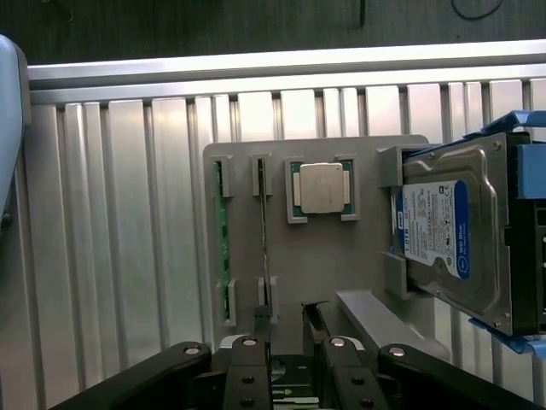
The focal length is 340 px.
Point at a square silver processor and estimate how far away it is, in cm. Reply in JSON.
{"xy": [321, 179], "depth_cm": 29.3}
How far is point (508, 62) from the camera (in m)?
0.321
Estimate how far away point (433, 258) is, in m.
0.232
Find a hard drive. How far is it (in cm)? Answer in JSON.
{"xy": [469, 238], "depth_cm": 19.0}
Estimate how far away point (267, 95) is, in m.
0.312
